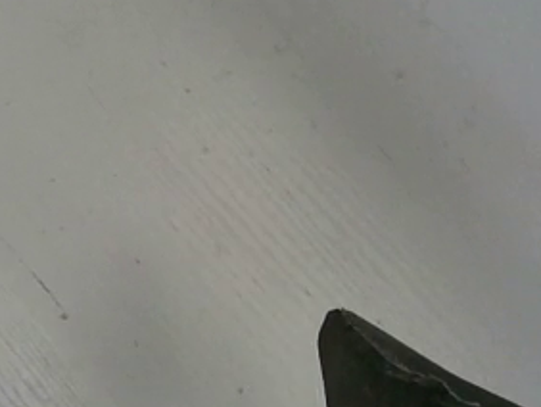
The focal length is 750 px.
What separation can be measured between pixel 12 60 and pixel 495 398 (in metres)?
0.237

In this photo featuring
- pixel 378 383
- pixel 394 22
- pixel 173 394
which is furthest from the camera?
pixel 394 22

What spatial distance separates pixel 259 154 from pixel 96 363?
0.101m

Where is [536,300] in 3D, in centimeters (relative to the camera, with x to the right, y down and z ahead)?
(9.9, 3.7, 30.2)

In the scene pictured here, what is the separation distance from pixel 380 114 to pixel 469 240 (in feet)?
0.193

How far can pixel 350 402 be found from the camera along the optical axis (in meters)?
0.134

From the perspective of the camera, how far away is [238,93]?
293mm

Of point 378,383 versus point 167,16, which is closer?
point 378,383

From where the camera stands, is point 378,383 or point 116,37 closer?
point 378,383

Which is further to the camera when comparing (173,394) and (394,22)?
(394,22)

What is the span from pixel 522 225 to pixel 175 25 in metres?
0.153

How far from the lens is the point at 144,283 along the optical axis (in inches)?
11.12

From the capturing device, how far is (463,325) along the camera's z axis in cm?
29.7

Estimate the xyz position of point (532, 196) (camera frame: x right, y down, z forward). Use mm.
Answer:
(98, -2, 305)

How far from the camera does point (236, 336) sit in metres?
0.285

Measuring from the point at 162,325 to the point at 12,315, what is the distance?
5.7cm

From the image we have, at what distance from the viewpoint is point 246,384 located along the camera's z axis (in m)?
0.284

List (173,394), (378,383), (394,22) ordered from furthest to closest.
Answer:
1. (394,22)
2. (173,394)
3. (378,383)

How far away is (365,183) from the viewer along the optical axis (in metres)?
0.297

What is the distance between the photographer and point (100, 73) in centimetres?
28.7

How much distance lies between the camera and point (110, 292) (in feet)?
0.920

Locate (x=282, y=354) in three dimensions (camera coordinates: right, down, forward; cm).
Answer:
(0.4, 5.7, 28.7)

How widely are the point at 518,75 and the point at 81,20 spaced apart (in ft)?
0.557
